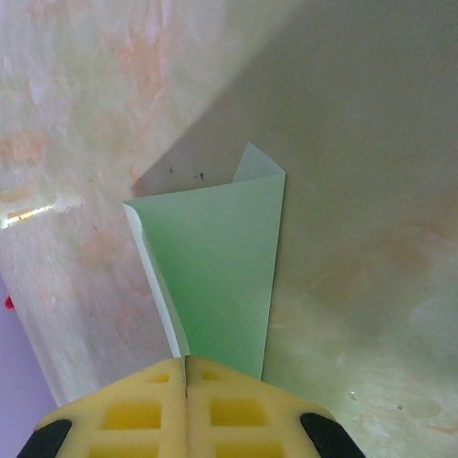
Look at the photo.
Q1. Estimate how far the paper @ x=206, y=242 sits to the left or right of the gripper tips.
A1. right: 0.7 centimetres

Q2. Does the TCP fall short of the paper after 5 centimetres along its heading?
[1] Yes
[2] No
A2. 2

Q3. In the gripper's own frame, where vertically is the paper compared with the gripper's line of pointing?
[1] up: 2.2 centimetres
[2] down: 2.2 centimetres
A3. 1

